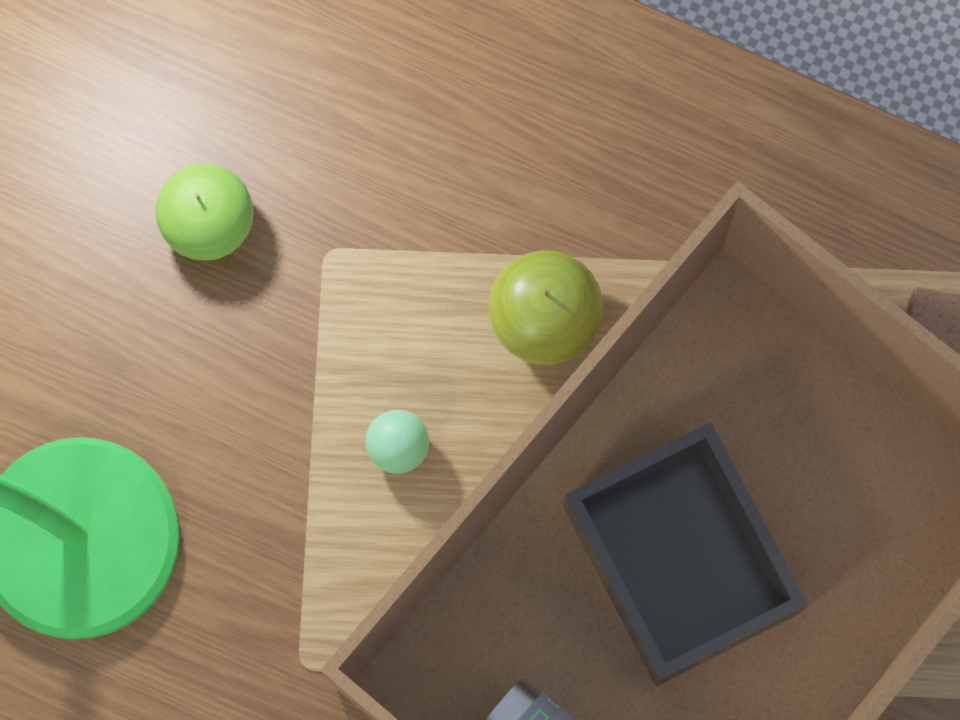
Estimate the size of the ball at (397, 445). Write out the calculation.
Actual span ≈ 3.9 cm
Endpoints: (397, 410), (397, 473)
Span in pixels = 473 - 410 = 63 px
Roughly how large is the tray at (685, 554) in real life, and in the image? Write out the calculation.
Actual span ≈ 12.7 cm
Endpoints: (636, 459), (732, 646)
Span in pixels = √((732 - 636)² + (646 - 459)²) = 210 px
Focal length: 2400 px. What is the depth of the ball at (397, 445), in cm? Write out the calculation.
Distance = focal length · actual span / span in pixels = 2400 · 3.9 / 63 = 148.6 cm
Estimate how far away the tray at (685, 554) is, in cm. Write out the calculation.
Distance = focal length · actual span / span in pixels = 2400 · 12.7 / 210 = 145.1 cm
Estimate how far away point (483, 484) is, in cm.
139.1
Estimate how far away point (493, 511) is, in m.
1.476
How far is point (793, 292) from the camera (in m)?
1.510
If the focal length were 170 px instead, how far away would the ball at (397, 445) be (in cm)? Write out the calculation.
Distance = focal length · actual span / span in pixels = 170 · 3.9 / 63 = 10.5 cm
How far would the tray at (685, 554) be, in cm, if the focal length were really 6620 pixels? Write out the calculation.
Distance = focal length · actual span / span in pixels = 6620 · 12.7 / 210 = 400.4 cm
